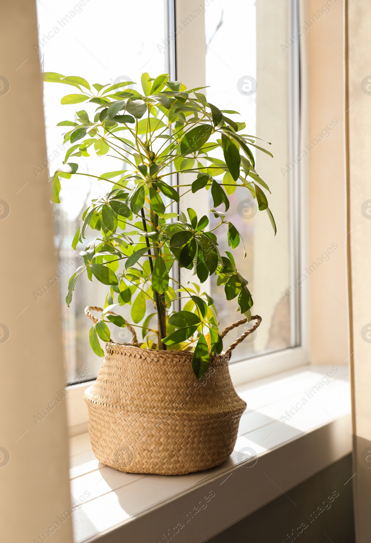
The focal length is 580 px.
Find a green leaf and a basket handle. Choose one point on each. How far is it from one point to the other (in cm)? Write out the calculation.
Green leaf: pixel (231, 156), depth ≈ 89.4 cm
Basket handle: pixel (111, 313), depth ≈ 111.9 cm
Gap across the image ≈ 33.4 cm
Depth gap = 111.9 - 89.4 = 22.5 cm
Straight-line distance = sqrt(gap across the image^2 + depth gap^2) = sqrt(33.4^2 + 22.5^2) = 40.3 cm
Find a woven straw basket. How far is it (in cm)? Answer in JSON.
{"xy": [162, 409], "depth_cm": 96.8}
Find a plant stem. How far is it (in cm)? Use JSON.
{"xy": [156, 293], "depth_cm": 102.7}
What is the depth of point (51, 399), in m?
0.772
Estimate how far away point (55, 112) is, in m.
1.210
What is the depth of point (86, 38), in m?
1.267
